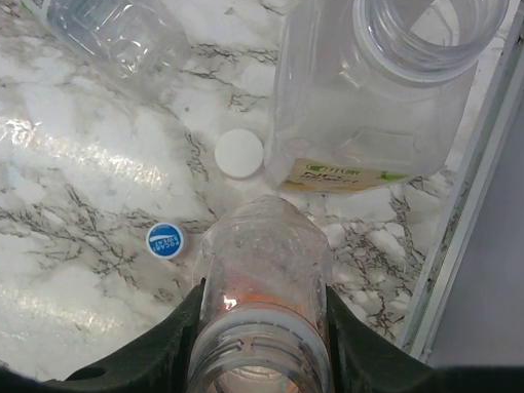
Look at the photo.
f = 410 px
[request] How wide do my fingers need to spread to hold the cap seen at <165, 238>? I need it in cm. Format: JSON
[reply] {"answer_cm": 3.0}
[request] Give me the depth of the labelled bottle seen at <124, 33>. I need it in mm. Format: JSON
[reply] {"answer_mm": 310}
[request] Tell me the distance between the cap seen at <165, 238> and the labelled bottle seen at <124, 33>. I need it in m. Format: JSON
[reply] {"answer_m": 0.163}
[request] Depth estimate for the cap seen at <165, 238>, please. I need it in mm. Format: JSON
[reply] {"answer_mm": 310}
